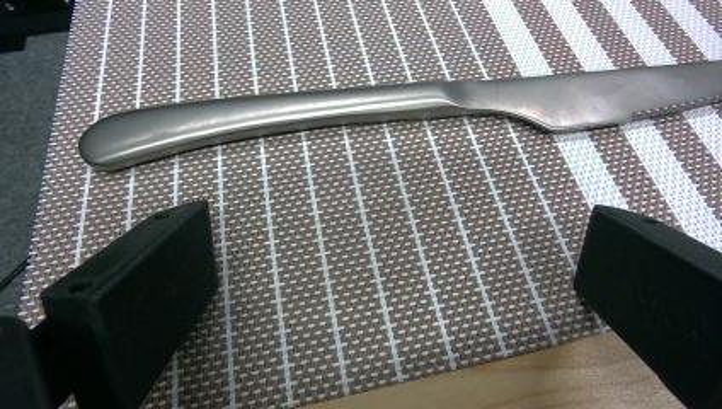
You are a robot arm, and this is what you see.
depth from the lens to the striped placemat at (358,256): 96 millimetres
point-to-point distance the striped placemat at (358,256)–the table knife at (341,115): 43 millimetres
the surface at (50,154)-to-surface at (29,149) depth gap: 620 millimetres
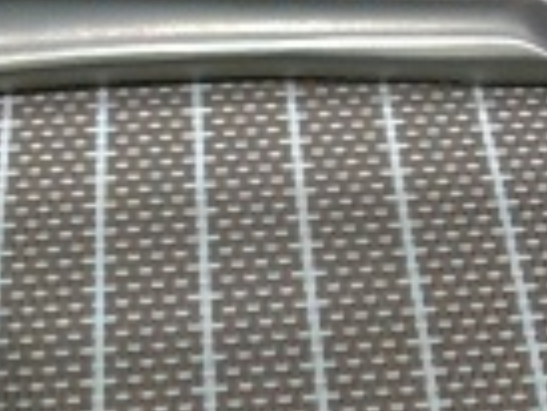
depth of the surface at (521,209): 109 millimetres
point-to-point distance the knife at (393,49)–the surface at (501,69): 15 millimetres
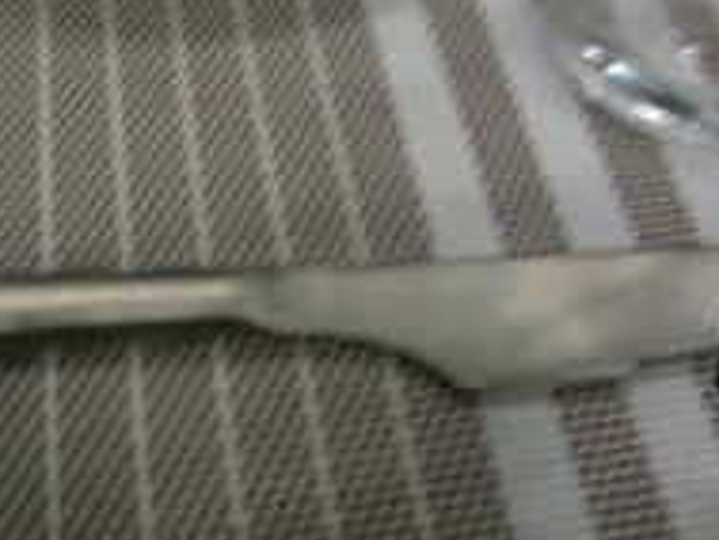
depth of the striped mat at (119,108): 141 millimetres
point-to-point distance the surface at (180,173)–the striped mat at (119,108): 18 millimetres
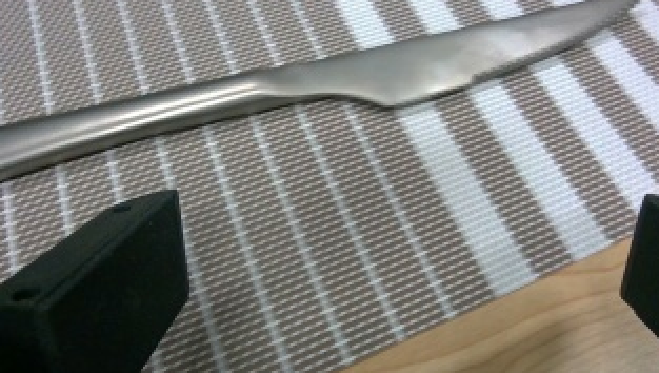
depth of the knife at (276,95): 124 millimetres
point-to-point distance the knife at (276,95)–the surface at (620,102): 99 millimetres
